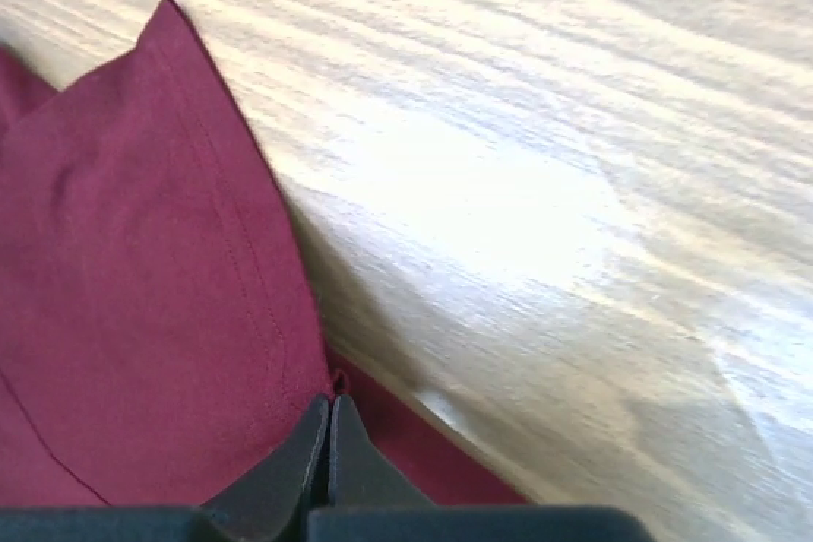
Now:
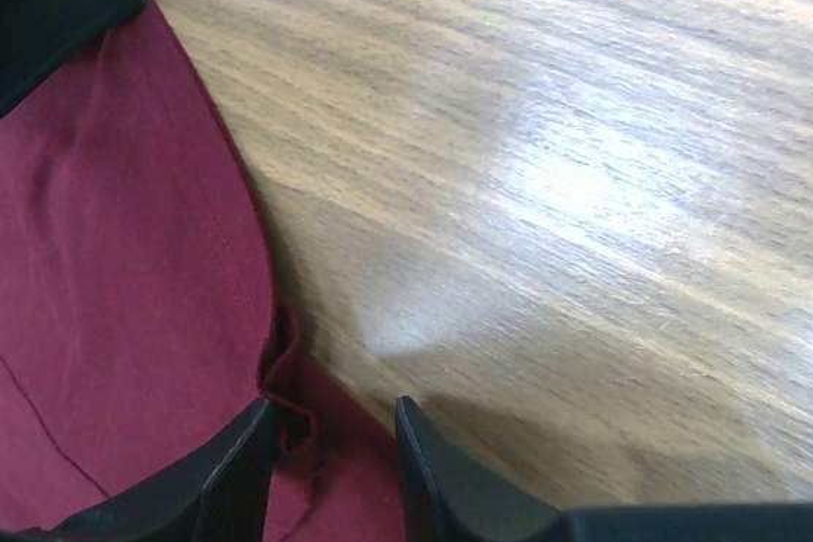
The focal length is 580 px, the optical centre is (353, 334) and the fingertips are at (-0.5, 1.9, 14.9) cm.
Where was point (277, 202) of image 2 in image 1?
[306, 204]
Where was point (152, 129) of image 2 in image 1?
[192, 152]
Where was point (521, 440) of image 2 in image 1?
[534, 403]
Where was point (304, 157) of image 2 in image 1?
[335, 165]
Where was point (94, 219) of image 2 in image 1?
[120, 227]
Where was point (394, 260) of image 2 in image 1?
[419, 253]
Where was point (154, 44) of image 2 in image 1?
[195, 75]
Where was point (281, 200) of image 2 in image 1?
[310, 203]
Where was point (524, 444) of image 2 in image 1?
[537, 407]
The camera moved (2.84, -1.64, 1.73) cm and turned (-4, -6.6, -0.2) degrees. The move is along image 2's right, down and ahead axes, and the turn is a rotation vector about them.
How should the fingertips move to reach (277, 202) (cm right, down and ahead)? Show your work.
Match in image 1: (306, 204)
Lens distortion: small
Without the rotation = (306, 204) rotated by (4, 6.6, 0.2) degrees = (373, 161)
Disparity in x = 373 - 277 = 96 px
Pixels from centre = 373 - 353 = 20 px
Depth = (focal length * move right - pixels from centre * move ahead) / disparity = (580 * 2.84 - 20 * 1.73) / 96 = (1647.2 - 34.6) / 96 = 1612.6 / 96 = 16.8 cm
Right of the camera = (x - centre x) * depth / focal length = (277 - 353) * 16.8 / 580 = -2.2 cm
Down from the camera = (y - centre y) * depth / focal length = (202 - 334) * 16.8 / 580 = -3.8 cm
From the fingertips = (right, down, depth) - fingertips = (-2.2, -3.8, 16.8) - (-0.5, 1.9, 14.9) = (-1.7, -5.7, 1.9) cm
Between the fingers? no
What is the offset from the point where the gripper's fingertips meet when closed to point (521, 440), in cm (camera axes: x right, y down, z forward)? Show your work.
Match in image 1: (534, 403)
Lens distortion: small
Without the rotation = (534, 403) rotated by (4, 6.6, 0.2) degrees = (609, 365)
Disparity in x = 609 - 521 = 88 px
Pixels from centre = 609 - 353 = 256 px
Depth = (focal length * move right - pixels from centre * move ahead) / disparity = (580 * 2.84 - 256 * 1.73) / 88 = (1647.2 - 442.88) / 88 = 1204.32 / 88 = 13.7 cm
Right of the camera = (x - centre x) * depth / focal length = (521 - 353) * 13.7 / 580 = 4.0 cm
Down from the camera = (y - centre y) * depth / focal length = (440 - 334) * 13.7 / 580 = 2.5 cm
From the fingertips = (right, down, depth) - fingertips = (4.0, 2.5, 13.7) - (-0.5, 1.9, 14.9) = (4.5, 0.6, -1.2) cm
Between the fingers? maybe
